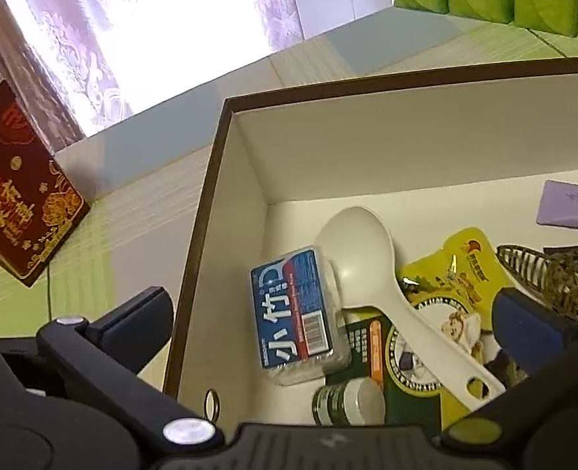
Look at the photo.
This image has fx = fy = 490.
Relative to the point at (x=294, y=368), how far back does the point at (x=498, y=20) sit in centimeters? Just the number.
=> 21.1
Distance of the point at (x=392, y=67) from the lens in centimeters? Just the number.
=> 50.4
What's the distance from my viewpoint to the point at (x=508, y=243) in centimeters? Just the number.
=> 34.3
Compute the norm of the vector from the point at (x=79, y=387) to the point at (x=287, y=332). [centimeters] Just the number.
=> 23.5
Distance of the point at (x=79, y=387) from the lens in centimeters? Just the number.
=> 7.9
